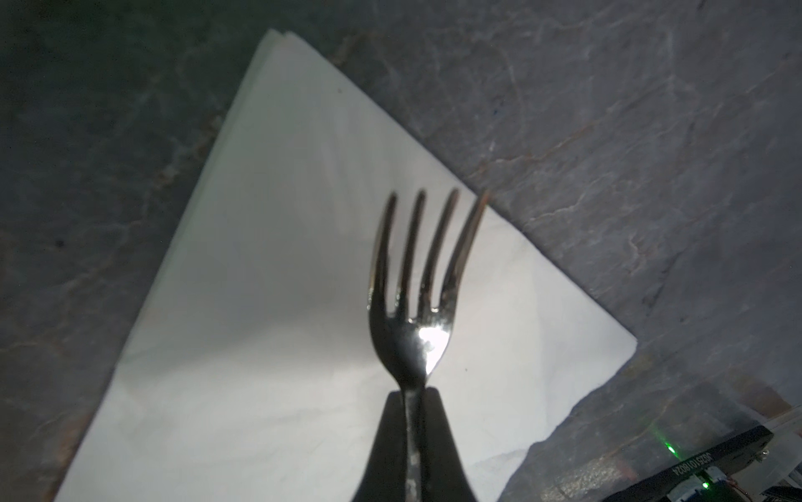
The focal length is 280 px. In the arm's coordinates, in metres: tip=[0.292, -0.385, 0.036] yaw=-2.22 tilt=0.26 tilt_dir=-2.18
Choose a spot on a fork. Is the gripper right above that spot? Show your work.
Fork: at (410, 340)
Spot straight below the gripper: (390, 365)
Gap right in the image ≈ 0.002 m
Gap up in the image ≈ 0.029 m
Image right, in the arm's axes = (cos(yaw), sin(yaw)) = (cos(-2.22), sin(-2.22)) = (-0.605, -0.797)
Image up, in the arm's axes = (-sin(yaw), cos(yaw)) = (0.797, -0.605)
Move = gap right × image right + gap up × image up = 0.002 × (-0.605, -0.797) + 0.029 × (0.797, -0.605) = (0.022, -0.019) m
Target = tip + move = (0.292, -0.385) + (0.022, -0.019) = (0.314, -0.404) m
Distance to move = √(0.022² + (-0.019)²) = 0.029 m
Lined up (within 0.02 m)? 0.029 ≥ 0.02, so no
